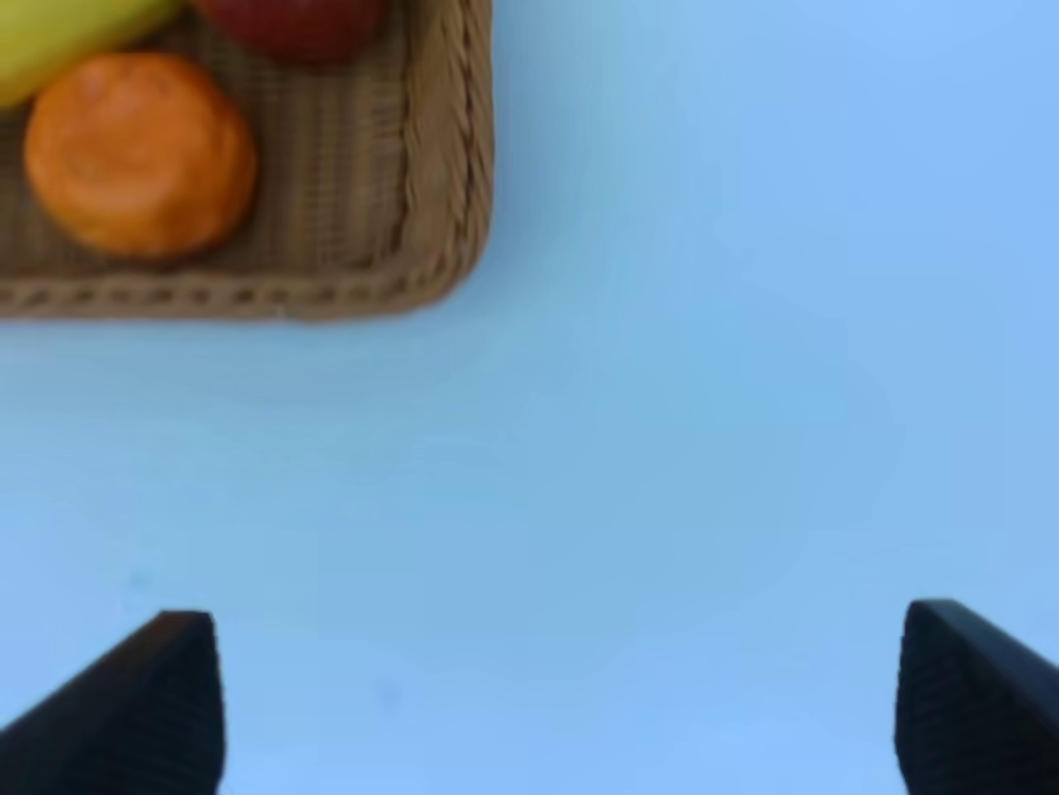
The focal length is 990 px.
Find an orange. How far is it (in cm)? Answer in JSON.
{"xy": [141, 153], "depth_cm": 35.0}
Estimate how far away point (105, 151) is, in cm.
34.9
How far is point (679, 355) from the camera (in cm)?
40.9
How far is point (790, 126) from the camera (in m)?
0.43
